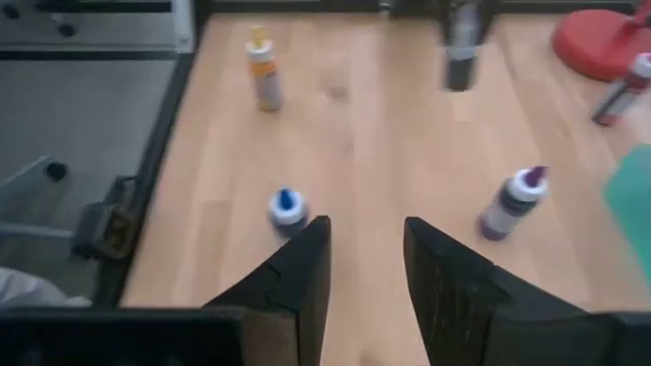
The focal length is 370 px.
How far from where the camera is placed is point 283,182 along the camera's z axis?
1.467ft

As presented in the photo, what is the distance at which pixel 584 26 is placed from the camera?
1.814 ft

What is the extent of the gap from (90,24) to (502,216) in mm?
2373

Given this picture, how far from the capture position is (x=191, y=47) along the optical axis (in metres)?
0.580

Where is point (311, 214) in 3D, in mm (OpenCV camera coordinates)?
(-15, 35, 423)

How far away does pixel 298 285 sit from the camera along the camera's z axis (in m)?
0.067

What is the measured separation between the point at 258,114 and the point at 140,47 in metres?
1.733

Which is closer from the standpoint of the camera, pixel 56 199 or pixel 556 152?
pixel 556 152

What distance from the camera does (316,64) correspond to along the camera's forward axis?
55.9 centimetres

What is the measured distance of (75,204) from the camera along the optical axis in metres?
1.391

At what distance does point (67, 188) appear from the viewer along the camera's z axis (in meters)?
1.431

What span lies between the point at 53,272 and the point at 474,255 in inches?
58.71

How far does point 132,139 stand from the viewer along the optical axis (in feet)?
5.103

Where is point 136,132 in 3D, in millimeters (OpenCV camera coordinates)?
(-800, -216, 1579)

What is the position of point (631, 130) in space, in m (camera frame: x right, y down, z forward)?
(0.408, -0.071, 0.477)

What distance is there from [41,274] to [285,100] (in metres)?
1.187

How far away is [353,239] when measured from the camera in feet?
1.330

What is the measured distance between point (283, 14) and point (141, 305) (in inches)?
19.65

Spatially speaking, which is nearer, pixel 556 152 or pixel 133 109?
pixel 556 152

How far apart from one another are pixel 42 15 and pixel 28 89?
24.40 inches

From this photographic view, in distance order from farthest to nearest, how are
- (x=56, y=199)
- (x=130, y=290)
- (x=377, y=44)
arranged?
1. (x=56, y=199)
2. (x=377, y=44)
3. (x=130, y=290)

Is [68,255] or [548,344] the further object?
[68,255]

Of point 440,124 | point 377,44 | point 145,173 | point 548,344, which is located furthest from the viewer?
point 377,44
